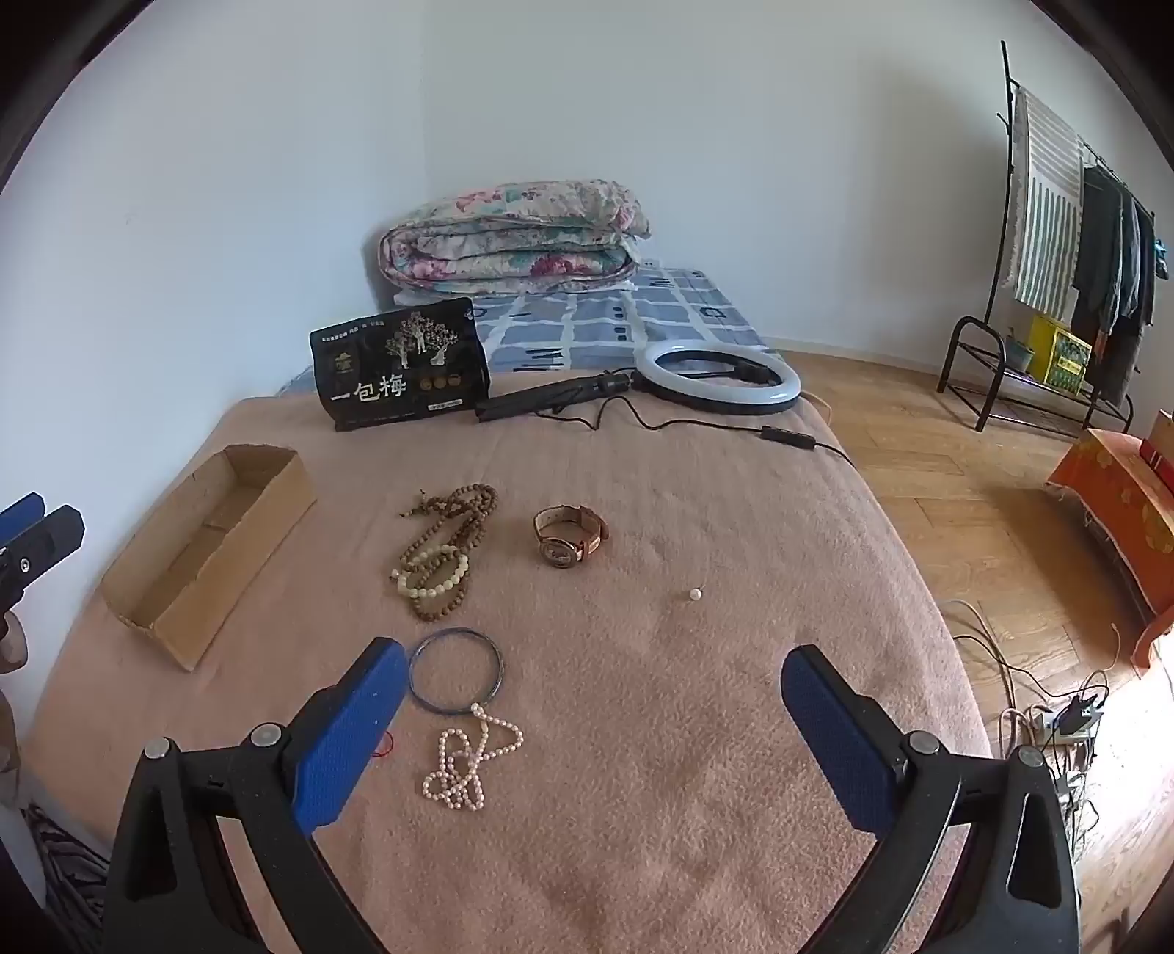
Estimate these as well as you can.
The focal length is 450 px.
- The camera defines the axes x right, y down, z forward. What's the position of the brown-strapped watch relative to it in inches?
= (-1.0, 1.3, 14.3)
